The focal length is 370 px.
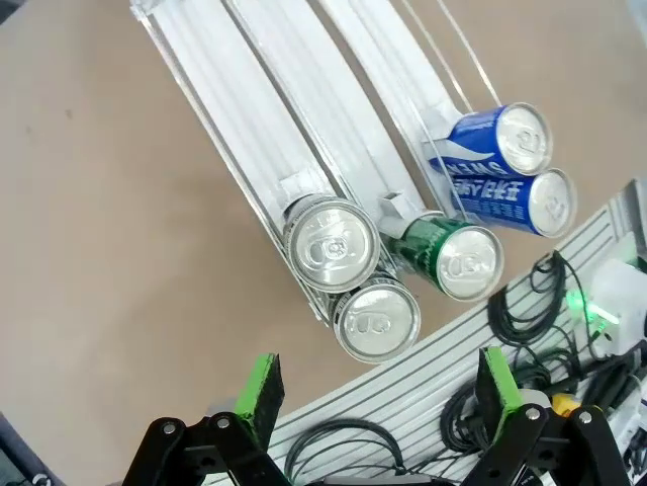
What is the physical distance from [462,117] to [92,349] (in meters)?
0.444

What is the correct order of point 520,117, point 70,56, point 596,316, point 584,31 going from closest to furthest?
point 520,117
point 70,56
point 584,31
point 596,316

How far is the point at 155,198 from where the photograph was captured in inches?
13.01

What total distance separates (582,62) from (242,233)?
490 mm

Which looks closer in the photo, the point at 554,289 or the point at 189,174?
the point at 189,174

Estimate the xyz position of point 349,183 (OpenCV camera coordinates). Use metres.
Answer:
(0.025, -0.060, 0.342)

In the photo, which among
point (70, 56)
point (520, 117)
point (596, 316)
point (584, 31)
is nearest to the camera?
point (520, 117)

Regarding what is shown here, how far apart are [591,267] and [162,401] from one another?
29.23 inches

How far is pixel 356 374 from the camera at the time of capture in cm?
38.5

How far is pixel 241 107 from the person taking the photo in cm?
31.8

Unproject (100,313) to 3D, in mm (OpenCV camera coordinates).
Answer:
(-240, 71, 343)

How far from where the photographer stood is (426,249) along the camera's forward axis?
0.243m

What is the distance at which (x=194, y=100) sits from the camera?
0.314 meters

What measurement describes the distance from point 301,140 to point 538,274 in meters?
0.470

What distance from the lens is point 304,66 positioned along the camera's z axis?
317 mm

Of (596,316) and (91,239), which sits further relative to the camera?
(596,316)

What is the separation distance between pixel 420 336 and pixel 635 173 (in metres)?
0.419

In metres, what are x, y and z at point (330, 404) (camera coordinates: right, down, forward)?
(0.012, 0.251, 0.551)

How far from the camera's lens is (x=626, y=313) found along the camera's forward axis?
1.579ft

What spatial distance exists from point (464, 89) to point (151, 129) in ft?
1.061

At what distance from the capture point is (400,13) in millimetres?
325

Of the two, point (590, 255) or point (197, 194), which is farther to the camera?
point (590, 255)

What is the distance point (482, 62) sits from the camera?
34.5 centimetres
